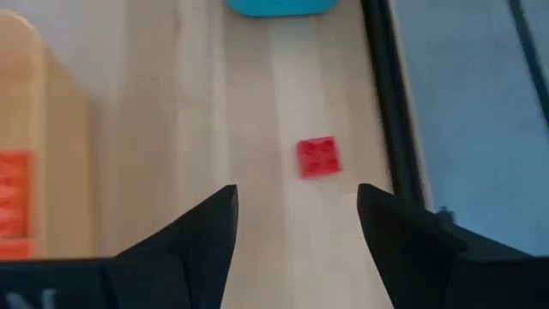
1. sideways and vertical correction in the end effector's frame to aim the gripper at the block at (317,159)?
25mm to the right, 35mm down
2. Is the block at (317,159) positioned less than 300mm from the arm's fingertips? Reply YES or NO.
YES
